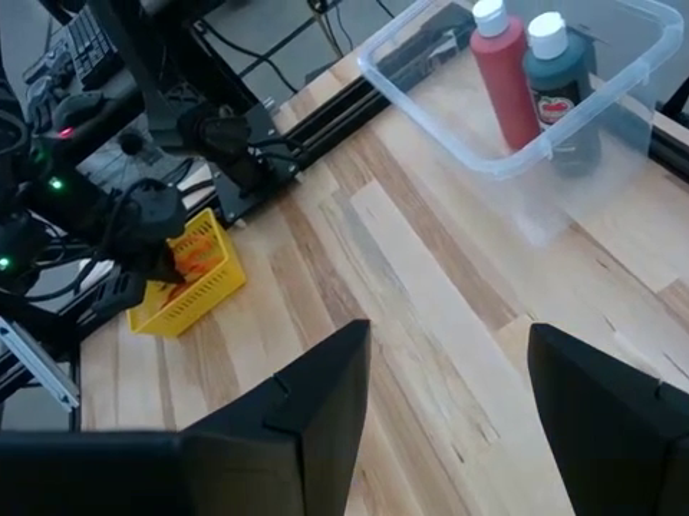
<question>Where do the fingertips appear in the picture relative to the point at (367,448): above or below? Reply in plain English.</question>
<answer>The fingertips appear above the point at (367,448) in the picture.</answer>
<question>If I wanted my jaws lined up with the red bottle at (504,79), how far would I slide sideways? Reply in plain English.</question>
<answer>With respect to the gripper tips, the lateral displacement of the red bottle at (504,79) is 0.079 m right.</answer>
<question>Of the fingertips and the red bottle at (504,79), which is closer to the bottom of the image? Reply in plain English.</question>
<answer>The fingertips are closer to the bottom edge than the red bottle at (504,79).</answer>
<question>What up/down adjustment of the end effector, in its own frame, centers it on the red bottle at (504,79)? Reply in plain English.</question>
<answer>The gripper's vertical error to the red bottle at (504,79), expressed in its own frame, is 0.062 m up.</answer>
